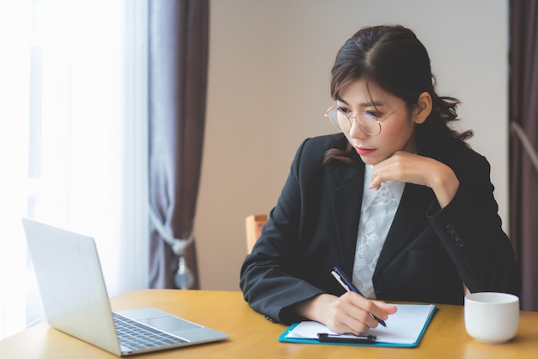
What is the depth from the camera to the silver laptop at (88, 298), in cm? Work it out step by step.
Edges: (22, 219), (195, 345)
Actual span across the line of sight ~ 38.0 cm
Span in pixels = sqrt((195 - 22)**2 + (345 - 219)**2) = 214 px
Focal length ~ 670 px
Depth = focal length * actual span / span in pixels = 670 * 38.0 / 214 = 119.0 cm
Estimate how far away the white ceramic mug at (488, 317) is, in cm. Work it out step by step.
Edges: (464, 317), (519, 317)
Actual span across the line of sight ~ 9.5 cm
Span in pixels = 519 - 464 = 55 px
Depth = focal length * actual span / span in pixels = 670 * 9.5 / 55 = 115.7 cm
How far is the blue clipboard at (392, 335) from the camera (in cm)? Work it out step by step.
Edges: (289, 326), (428, 325)
Actual span across the line of sight ~ 24.6 cm
Span in pixels = sqrt((428 - 289)**2 + (326 - 325)**2) = 139 px
Depth = focal length * actual span / span in pixels = 670 * 24.6 / 139 = 118.6 cm
